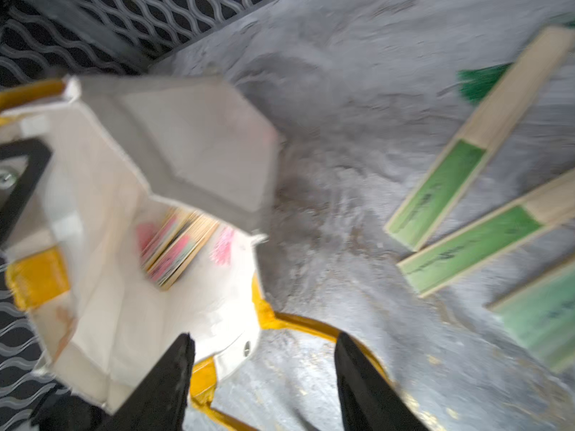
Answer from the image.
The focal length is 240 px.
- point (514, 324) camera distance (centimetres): 22
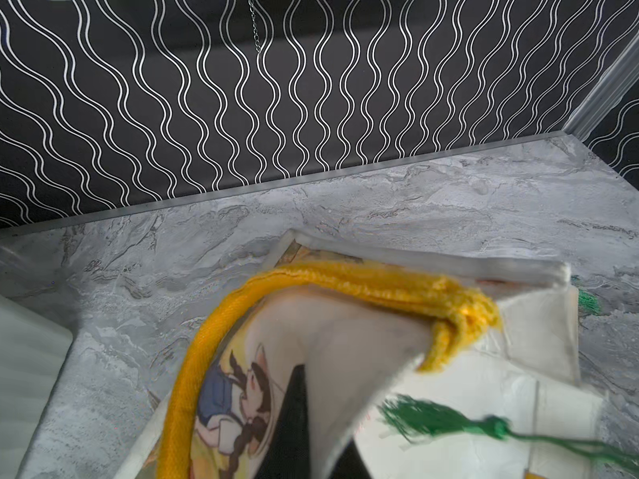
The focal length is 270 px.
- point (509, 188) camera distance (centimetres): 49
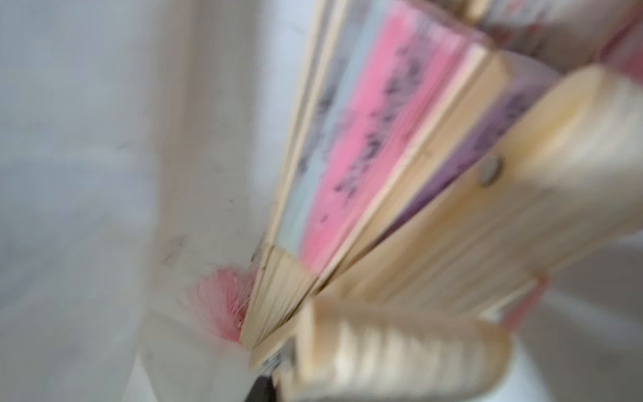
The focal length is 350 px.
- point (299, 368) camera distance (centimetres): 6
